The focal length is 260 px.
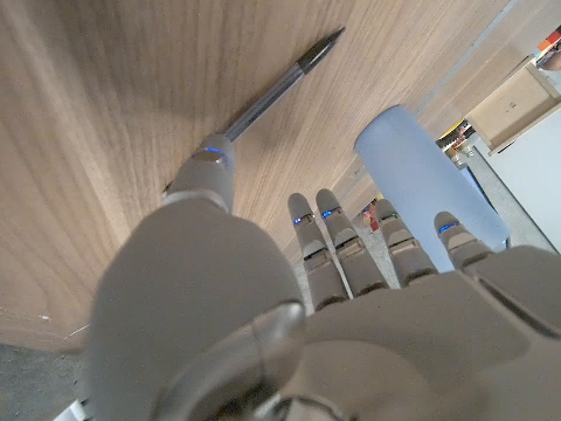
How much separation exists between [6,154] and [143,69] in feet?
0.205

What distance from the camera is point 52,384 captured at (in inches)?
26.35

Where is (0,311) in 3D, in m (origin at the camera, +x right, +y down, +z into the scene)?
(-0.198, 0.067, 0.204)

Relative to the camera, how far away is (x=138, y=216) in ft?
0.649

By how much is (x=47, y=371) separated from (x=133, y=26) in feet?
2.862

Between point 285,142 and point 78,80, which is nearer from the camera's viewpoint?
point 78,80

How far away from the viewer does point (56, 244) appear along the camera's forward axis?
176 millimetres

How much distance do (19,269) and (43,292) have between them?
1.80 inches

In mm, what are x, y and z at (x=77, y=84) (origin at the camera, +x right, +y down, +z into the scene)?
(-75, -43, 108)

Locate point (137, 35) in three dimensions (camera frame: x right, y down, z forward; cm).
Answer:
(-5.2, -5.9, 10.4)

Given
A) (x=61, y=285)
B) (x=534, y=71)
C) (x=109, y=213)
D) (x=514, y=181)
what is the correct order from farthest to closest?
1. (x=514, y=181)
2. (x=534, y=71)
3. (x=61, y=285)
4. (x=109, y=213)

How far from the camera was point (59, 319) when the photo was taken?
267mm

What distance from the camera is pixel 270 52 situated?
140 millimetres

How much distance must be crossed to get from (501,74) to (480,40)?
229 millimetres

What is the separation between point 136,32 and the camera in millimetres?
103

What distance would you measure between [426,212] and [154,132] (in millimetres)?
239

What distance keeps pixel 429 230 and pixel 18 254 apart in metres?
0.311

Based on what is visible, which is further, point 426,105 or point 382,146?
point 426,105

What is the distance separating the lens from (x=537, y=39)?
0.365m

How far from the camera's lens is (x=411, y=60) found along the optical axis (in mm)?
221

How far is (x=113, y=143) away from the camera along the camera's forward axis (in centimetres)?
13.7

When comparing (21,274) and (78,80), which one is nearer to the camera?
(78,80)

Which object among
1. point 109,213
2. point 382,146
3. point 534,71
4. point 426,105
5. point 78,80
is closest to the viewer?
point 78,80
